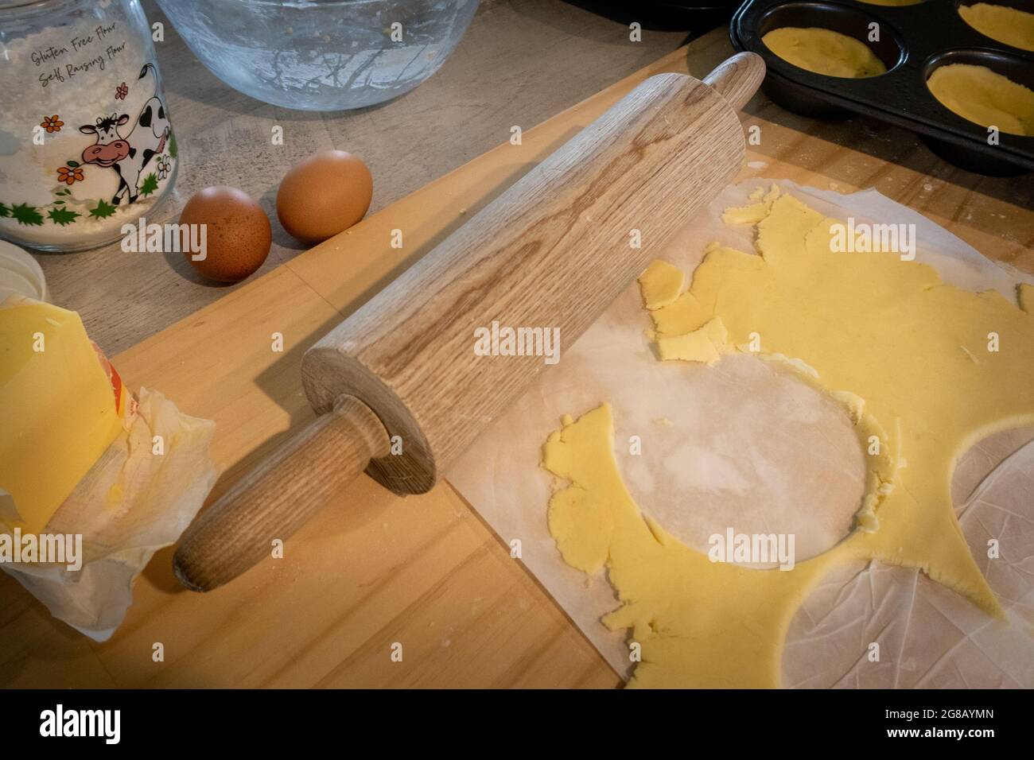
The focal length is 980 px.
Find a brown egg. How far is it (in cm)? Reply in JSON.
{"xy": [324, 195], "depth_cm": 52.1}
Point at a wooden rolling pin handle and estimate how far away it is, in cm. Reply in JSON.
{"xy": [278, 495], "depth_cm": 38.9}
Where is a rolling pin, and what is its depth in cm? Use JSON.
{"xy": [471, 285], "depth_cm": 43.1}
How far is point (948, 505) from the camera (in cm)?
43.9
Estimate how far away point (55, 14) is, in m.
0.460
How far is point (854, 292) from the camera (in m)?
0.522
